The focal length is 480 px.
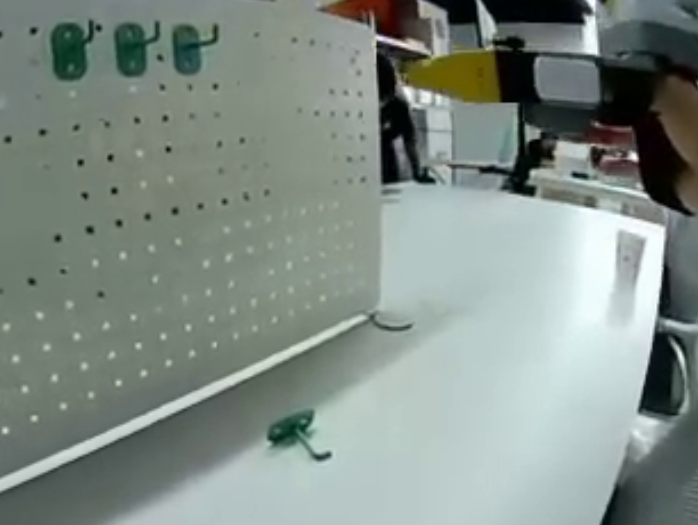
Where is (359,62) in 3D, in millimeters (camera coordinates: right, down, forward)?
(22, -235, 538)

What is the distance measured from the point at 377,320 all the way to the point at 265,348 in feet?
0.607

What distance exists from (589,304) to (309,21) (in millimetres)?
574

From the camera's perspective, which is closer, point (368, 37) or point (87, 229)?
point (87, 229)

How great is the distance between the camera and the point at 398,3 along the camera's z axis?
4482 mm

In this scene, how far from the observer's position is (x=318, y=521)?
0.927 ft

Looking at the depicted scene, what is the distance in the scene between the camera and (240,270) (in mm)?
441

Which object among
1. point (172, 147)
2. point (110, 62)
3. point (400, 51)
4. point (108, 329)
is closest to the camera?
point (110, 62)

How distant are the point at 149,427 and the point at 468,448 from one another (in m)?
0.273

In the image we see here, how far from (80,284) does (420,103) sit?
450.8cm

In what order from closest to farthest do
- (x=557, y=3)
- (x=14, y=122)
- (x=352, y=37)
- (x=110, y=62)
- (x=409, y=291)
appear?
(x=14, y=122)
(x=110, y=62)
(x=352, y=37)
(x=409, y=291)
(x=557, y=3)

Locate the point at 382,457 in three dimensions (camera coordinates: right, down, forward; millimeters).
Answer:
(30, 148, 352)

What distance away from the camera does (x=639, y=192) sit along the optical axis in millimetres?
3059

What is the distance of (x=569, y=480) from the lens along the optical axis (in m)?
0.325

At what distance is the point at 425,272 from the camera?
0.835 meters

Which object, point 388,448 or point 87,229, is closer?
point 87,229

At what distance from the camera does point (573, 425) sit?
0.398m

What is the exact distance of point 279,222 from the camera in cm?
47.2

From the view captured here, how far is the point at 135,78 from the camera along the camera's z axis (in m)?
0.326

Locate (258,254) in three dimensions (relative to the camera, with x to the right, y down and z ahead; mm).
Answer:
(-85, -8, 457)

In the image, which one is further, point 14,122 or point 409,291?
point 409,291

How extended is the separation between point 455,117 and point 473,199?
3647mm

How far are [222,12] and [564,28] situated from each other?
5.629m
